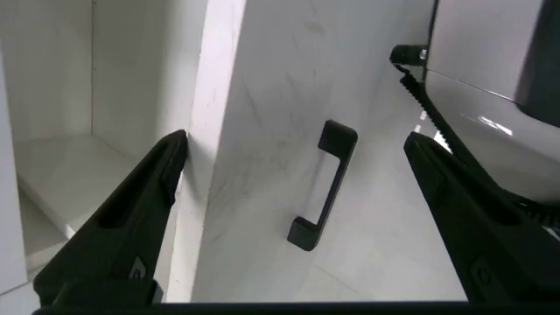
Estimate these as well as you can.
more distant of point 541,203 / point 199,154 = point 541,203
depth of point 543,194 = 12.0 inches
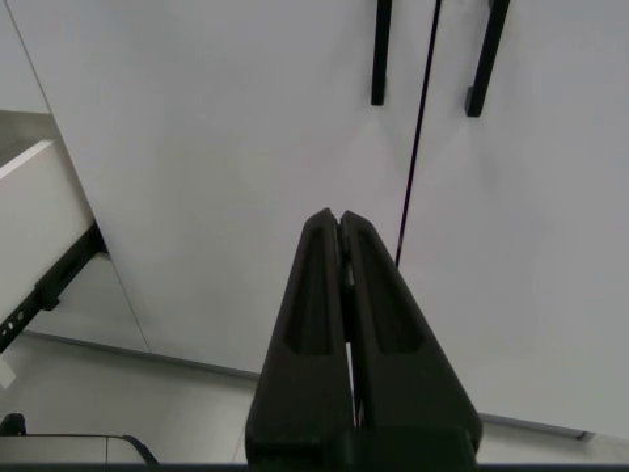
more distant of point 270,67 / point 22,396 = point 22,396
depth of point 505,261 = 19.4 inches
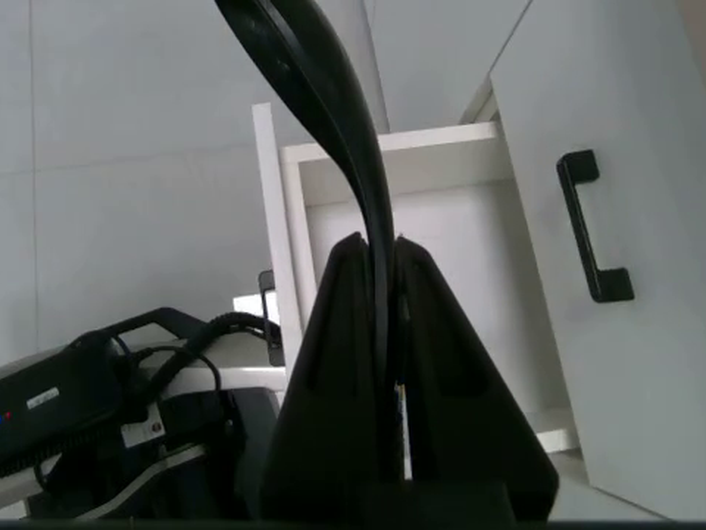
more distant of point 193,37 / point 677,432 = point 193,37
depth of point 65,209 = 37.6 inches
